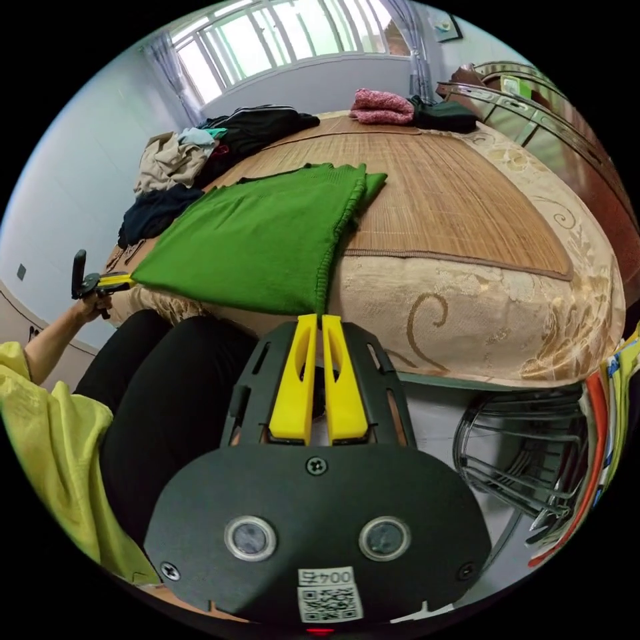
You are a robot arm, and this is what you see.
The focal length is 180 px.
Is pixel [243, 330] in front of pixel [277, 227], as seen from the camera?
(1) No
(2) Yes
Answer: 1
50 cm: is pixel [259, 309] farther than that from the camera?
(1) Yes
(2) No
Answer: 2
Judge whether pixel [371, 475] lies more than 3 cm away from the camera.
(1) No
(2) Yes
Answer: 2
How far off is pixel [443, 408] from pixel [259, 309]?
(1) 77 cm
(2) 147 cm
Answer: 1
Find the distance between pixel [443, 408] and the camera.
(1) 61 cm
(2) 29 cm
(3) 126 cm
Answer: 1
